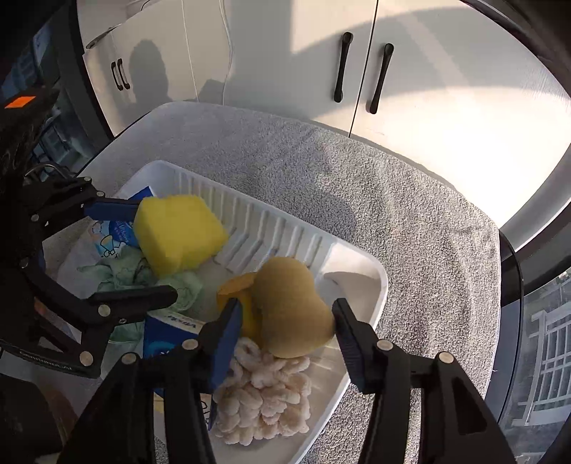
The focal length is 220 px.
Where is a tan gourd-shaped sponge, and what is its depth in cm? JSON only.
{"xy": [298, 323], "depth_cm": 10.0}
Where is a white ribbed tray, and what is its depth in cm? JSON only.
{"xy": [262, 232], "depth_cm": 18.8}
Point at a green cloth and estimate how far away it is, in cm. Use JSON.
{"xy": [125, 271], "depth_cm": 12.9}
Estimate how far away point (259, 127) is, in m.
0.286
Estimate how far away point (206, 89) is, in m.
0.388
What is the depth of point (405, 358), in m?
0.066
